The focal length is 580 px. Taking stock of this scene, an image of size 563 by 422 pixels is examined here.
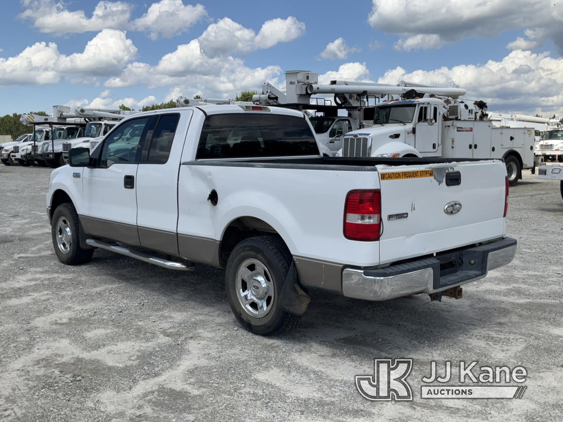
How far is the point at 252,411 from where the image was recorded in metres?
3.64

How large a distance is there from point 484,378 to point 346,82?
16051mm

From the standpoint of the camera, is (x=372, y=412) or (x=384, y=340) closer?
(x=372, y=412)

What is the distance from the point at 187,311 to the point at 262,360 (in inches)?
59.0

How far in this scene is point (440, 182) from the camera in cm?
455

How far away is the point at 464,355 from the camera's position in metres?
4.57

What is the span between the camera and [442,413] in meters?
3.63

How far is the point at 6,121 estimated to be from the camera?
7975 cm

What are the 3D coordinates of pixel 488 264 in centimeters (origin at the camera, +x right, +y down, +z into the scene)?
(175, 45, 495)

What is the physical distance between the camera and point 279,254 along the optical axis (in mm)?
4695

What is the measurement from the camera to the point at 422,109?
15492 millimetres

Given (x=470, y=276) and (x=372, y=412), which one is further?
(x=470, y=276)

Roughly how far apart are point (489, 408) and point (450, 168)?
6.09 ft

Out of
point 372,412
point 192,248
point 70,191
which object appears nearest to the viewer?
point 372,412

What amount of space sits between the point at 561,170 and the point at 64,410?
1124cm

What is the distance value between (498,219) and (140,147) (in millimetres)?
3670

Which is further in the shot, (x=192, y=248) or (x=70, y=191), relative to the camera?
(x=70, y=191)

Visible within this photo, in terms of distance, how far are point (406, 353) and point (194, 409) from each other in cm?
180

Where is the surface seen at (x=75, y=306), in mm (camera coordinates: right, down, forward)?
(-2084, 964, 5902)

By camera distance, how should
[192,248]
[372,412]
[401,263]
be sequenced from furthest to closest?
[192,248]
[401,263]
[372,412]

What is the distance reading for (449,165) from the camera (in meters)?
4.66

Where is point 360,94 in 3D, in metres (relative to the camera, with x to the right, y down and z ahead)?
(2.60, -3.83, 19.17)

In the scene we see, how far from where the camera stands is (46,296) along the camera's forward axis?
628 cm
